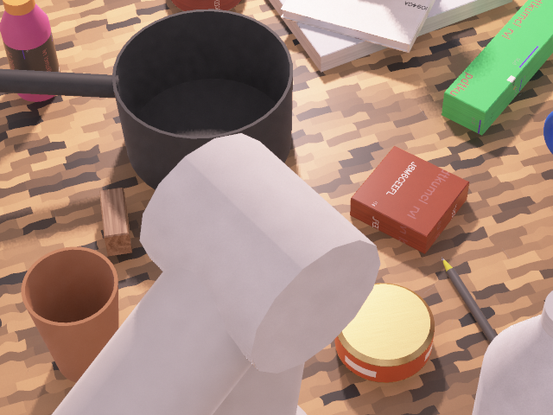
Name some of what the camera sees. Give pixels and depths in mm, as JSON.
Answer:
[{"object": "block", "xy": [115, 221], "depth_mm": 1154}, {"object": "can", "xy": [388, 335], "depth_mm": 1065}]

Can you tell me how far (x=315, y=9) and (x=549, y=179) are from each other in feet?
0.998

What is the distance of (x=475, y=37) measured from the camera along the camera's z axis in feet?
4.387

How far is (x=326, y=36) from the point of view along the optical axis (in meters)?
1.310

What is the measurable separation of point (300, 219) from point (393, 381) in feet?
1.467

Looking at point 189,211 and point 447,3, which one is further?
point 447,3

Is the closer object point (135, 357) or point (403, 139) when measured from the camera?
point (135, 357)

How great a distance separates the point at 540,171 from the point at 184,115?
0.357 m

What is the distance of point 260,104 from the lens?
4.193 feet

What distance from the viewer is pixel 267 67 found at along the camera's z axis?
1.255 metres

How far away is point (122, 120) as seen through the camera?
1.182 m

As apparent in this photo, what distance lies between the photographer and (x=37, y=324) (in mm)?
1011

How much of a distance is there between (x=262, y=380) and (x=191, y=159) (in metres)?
0.140

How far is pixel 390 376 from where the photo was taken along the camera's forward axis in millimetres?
1064

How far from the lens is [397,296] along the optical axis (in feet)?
3.576

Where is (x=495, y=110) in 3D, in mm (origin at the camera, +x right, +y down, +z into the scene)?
(217, -96, 1247)

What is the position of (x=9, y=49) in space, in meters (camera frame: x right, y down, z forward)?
(-0.263, -0.155, 1.241)

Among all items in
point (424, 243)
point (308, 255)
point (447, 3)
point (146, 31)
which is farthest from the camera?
point (447, 3)
